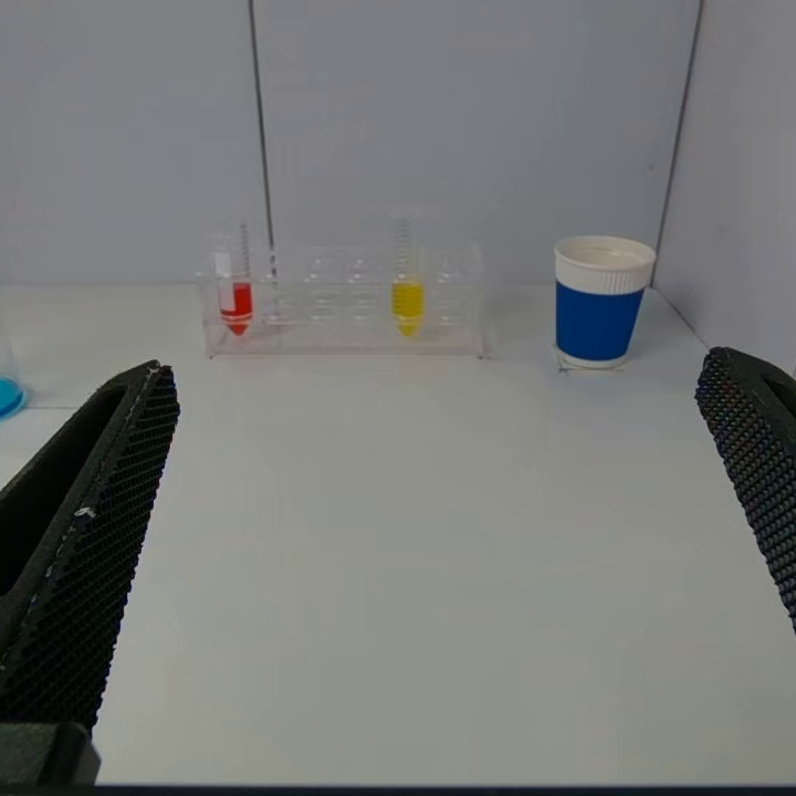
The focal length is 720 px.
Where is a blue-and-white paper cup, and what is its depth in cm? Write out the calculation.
Position in the image: (600, 261)
Edge pixels: (605, 236), (605, 367)
Apparent size = 367 − 236 = 131 px
Actual size ≈ 11.0 cm
Depth = focal length × actual size / apparent size = 720 × 11.0 / 131 = 60.5 cm
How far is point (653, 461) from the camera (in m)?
0.477
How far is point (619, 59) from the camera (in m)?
0.648
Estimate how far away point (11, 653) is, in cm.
7.2
